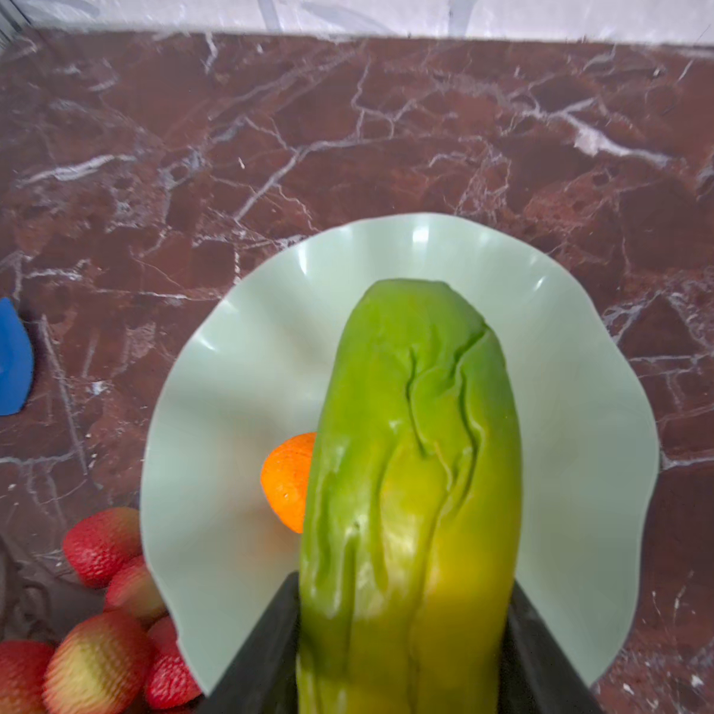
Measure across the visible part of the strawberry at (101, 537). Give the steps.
Real size ≈ 3.2 cm
Edges: (85, 519), (125, 563)
Size in the image = sqrt((125 - 85)^2 + (563 - 519)^2) = 59 px
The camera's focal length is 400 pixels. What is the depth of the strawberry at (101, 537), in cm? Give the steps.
Depth = focal length * real size / size in the image = 400 * 3.2 / 59 = 21.7 cm
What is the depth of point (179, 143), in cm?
37.1
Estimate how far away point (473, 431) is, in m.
0.072
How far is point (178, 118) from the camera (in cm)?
38.3
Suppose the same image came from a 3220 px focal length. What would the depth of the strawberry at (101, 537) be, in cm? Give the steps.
Depth = focal length * real size / size in the image = 3220 * 3.2 / 59 = 174.6 cm
